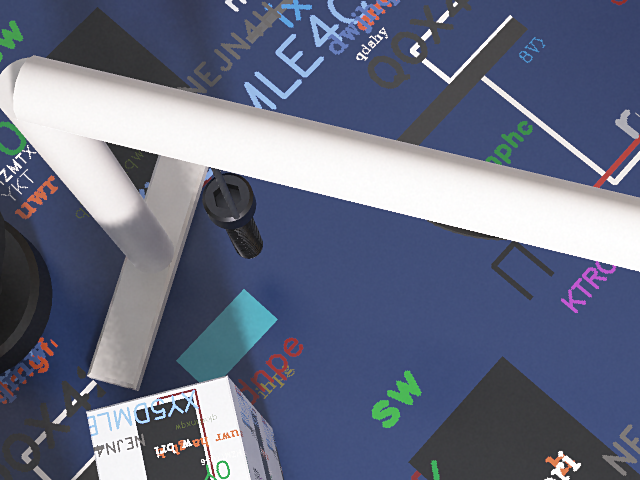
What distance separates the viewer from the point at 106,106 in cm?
44.8

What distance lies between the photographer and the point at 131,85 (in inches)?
17.78

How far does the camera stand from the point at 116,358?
27.05 inches

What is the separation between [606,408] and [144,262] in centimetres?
27.5

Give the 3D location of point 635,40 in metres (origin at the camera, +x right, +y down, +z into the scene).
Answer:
(0.195, -0.123, 0.734)

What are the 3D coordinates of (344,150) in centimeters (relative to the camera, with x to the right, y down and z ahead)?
(0.9, -3.3, 43.7)

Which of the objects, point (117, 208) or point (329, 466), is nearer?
point (117, 208)

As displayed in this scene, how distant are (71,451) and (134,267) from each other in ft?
0.37

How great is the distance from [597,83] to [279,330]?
246mm

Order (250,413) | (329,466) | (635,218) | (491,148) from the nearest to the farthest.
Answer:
1. (635,218)
2. (250,413)
3. (329,466)
4. (491,148)

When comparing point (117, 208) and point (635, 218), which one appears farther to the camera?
point (117, 208)

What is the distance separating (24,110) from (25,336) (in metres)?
0.25

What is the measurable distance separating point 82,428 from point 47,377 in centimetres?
3.8

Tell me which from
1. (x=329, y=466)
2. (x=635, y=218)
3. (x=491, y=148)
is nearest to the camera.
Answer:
(x=635, y=218)

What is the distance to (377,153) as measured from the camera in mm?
436

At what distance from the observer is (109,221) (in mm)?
596

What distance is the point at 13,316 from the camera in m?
0.67

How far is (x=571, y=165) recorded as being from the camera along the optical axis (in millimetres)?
714

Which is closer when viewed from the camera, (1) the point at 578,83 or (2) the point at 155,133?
(2) the point at 155,133

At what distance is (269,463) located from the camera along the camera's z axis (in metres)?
0.60

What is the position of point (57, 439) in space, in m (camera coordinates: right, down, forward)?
(-0.152, 0.116, 0.689)

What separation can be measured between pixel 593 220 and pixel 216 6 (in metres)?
0.40

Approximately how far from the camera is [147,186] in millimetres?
727
